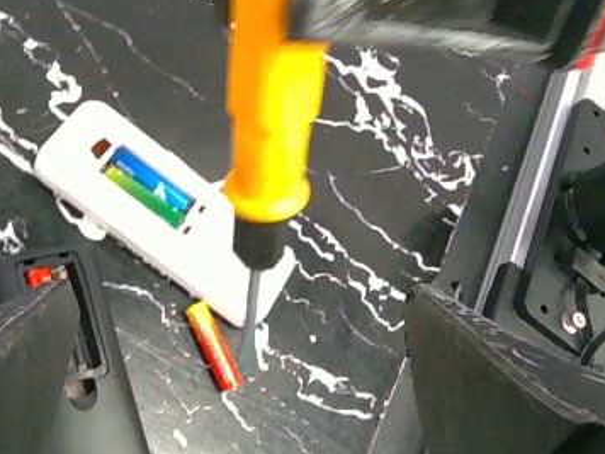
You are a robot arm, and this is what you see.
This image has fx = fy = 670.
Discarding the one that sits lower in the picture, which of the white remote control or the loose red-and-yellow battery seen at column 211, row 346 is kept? the white remote control
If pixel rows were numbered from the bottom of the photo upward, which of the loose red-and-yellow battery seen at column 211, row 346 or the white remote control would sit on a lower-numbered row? the loose red-and-yellow battery
